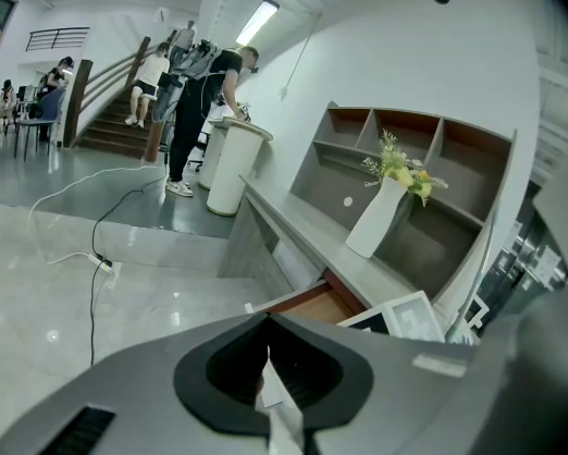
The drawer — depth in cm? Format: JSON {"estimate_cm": 40.9}
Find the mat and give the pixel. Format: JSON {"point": null}
